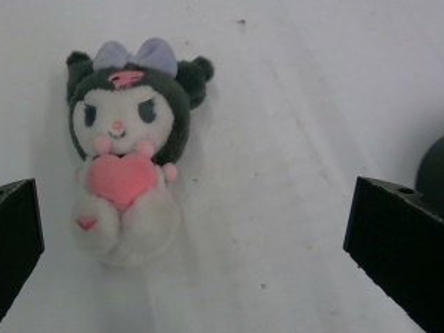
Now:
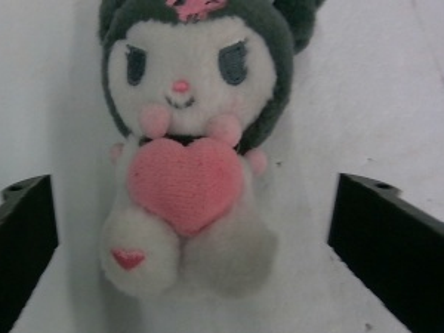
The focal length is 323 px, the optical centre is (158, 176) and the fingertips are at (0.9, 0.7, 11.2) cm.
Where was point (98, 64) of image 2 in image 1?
[66, 117]
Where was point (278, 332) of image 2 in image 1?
[201, 295]
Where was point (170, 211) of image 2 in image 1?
[111, 192]
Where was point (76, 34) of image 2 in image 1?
[50, 101]
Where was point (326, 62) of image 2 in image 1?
[223, 113]
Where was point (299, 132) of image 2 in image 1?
[208, 158]
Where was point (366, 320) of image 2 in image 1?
[261, 281]
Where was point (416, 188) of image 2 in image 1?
[287, 190]
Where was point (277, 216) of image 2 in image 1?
[196, 215]
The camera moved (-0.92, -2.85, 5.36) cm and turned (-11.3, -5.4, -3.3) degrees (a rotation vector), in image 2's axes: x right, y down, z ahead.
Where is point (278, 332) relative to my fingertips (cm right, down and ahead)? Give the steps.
Match in image 1: (201, 295)
Lens distortion: small
Without the rotation = (201, 295) rotated by (11.3, 5.4, 3.3) degrees = (225, 231)
Disparity in y = 231 - 332 = -101 px
Pixels from centre = 231 - 176 = 55 px
Depth = (focal length * move down - pixels from centre * move ahead) / disparity = (323 * (-2.85) - 55 * 5.36) / (-101) = (-920.55 - 294.8) / (-101) = -1215.35 / (-101) = 12.0 cm
Right of the camera = (x - centre x) * depth / focal length = (278 - 158) * 12.0 / 323 = 4.5 cm
Down from the camera = (y - centre y) * depth / focal length = (332 - 176) * 12.0 / 323 = 5.8 cm
Offset = (right, down, depth) - fingertips = (4.5, 5.8, 12.0) - (0.9, 0.7, 11.2) = (3.6, 5.1, 0.8) cm
Between the fingers? no
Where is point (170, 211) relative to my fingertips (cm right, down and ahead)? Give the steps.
Match in image 1: (111, 192)
Lens distortion: small
Without the rotation = (111, 192) rotated by (11.3, 5.4, 3.3) degrees = (143, 126)
Disparity in y = 126 - 211 = -85 px
Pixels from centre = 126 - 176 = -50 px
Depth = (focal length * move down - pixels from centre * move ahead) / disparity = (323 * (-2.85) - (-50) * 5.36) / (-85) = (-920.55 - (-268)) / (-85) = -652.55 / (-85) = 7.7 cm
Right of the camera = (x - centre x) * depth / focal length = (170 - 158) * 7.7 / 323 = 0.3 cm
Down from the camera = (y - centre y) * depth / focal length = (211 - 176) * 7.7 / 323 = 0.8 cm
Offset = (right, down, depth) - fingertips = (0.3, 0.8, 7.7) - (0.9, 0.7, 11.2) = (-0.6, 0.1, -3.5) cm
Between the fingers? maybe
